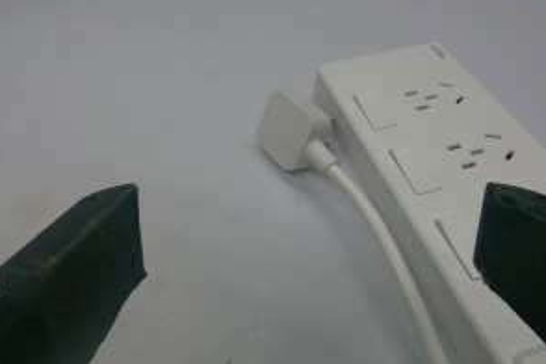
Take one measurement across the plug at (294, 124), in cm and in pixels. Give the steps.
Real size ≈ 3.8 cm
Opposite edges: (272, 156), (311, 100)
Size in pixels = √((311 − 272)² + (156 − 100)²) = 68 px
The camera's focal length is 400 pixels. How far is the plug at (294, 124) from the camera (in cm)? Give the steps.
Distance from the camera = focal length × real size ÷ size in pixels = 400 × 3.8 ÷ 68 = 22.4 cm
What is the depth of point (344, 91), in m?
0.234
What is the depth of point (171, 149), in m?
0.241
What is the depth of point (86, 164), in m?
0.235
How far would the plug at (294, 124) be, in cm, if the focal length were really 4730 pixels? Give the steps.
Distance from the camera = focal length × real size ÷ size in pixels = 4730 × 3.8 ÷ 68 = 264.3 cm
